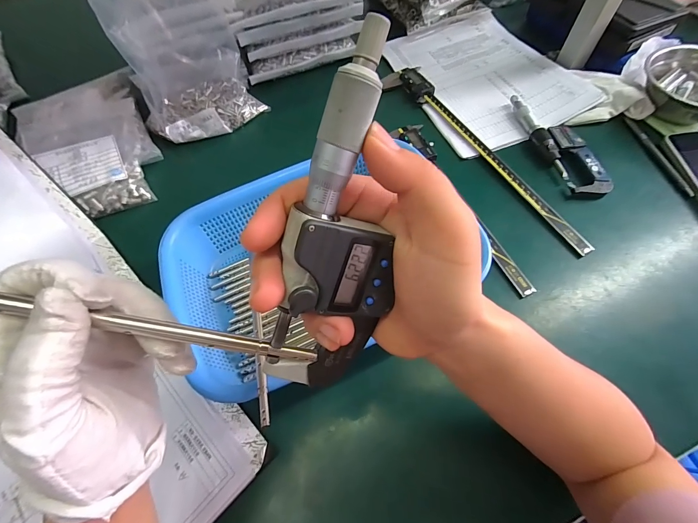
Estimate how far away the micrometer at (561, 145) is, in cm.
43.8
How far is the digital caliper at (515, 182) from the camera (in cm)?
44.8
